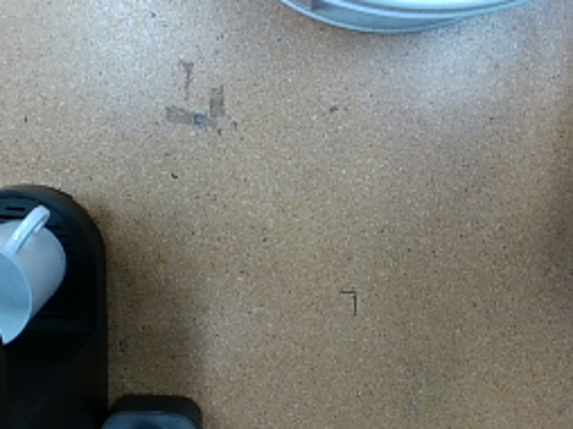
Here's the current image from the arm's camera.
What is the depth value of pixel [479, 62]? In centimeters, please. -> 51.8 cm.
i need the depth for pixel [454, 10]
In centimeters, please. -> 33.0 cm.
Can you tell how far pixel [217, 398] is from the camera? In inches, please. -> 22.7 in.
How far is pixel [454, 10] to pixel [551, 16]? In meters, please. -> 0.218 m.
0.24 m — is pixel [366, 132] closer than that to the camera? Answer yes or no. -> No.
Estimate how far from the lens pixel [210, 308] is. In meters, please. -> 0.560 m.
